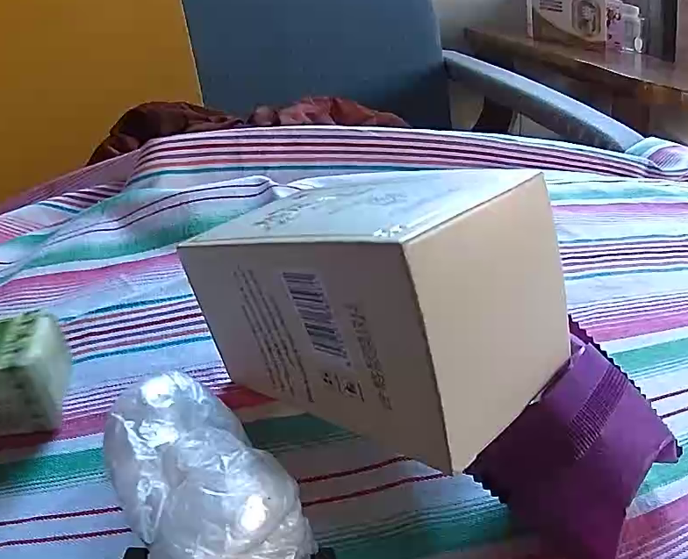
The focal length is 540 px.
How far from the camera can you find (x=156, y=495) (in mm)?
93

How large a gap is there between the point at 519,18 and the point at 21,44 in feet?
3.21

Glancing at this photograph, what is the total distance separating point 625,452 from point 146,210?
0.814 feet

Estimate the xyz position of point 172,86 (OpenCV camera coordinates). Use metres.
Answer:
(-0.227, -0.290, 0.722)

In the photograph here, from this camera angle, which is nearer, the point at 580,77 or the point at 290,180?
the point at 290,180

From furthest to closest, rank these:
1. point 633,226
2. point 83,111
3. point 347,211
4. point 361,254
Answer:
1. point 83,111
2. point 633,226
3. point 347,211
4. point 361,254

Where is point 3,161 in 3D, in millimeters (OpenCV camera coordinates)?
(-490, -210, 690)

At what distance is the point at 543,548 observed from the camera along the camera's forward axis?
0.12 m

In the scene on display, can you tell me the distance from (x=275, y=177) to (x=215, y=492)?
0.25 metres

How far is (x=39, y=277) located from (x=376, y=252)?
204 mm

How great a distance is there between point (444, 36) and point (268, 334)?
109.3 centimetres

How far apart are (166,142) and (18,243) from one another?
109 millimetres

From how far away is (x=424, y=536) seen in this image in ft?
0.41

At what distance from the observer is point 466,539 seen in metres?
0.12

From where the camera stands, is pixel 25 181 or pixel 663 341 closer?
pixel 663 341

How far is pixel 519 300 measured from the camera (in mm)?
111

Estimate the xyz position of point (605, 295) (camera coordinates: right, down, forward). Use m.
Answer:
(0.115, 0.000, 0.219)

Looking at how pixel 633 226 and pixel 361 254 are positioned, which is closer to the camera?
pixel 361 254

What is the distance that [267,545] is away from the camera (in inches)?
3.53

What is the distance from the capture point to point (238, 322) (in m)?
0.15

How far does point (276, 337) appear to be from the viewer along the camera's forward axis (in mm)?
137

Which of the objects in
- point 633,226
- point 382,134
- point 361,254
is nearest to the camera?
point 361,254

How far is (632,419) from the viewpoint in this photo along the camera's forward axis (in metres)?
0.12
